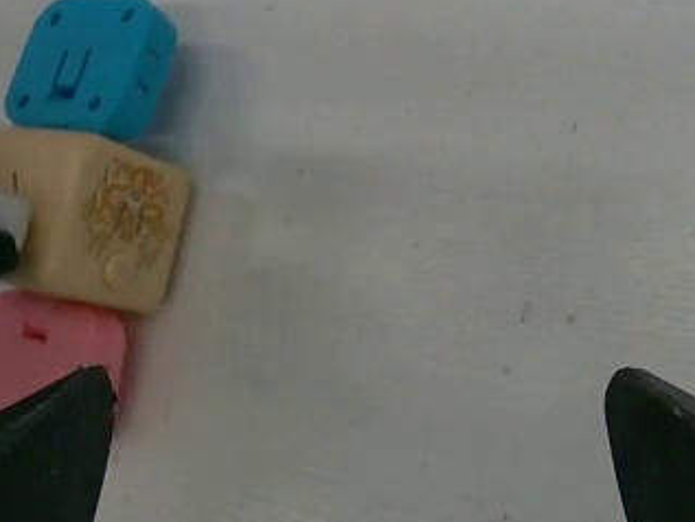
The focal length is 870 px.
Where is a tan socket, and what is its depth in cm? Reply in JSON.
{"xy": [108, 202], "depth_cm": 29.7}
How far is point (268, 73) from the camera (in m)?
0.338
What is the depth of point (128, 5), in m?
0.312
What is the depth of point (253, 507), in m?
0.315
